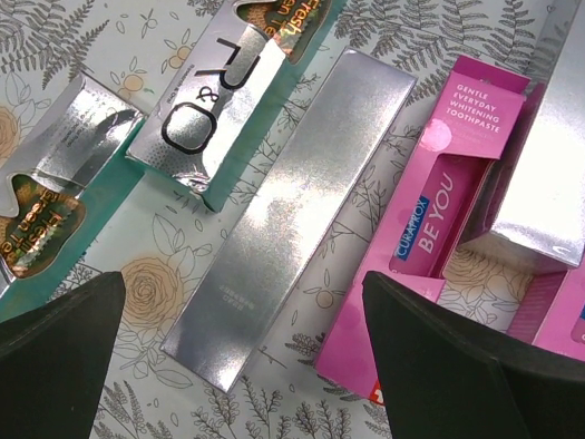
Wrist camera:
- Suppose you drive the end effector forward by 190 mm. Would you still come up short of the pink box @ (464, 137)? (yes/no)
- no
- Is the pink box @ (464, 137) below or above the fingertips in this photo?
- above
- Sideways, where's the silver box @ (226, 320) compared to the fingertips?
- left by 7 mm
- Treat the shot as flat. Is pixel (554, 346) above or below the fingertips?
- below
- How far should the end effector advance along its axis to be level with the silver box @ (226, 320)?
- 10 mm
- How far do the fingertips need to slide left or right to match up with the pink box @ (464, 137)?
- right by 103 mm
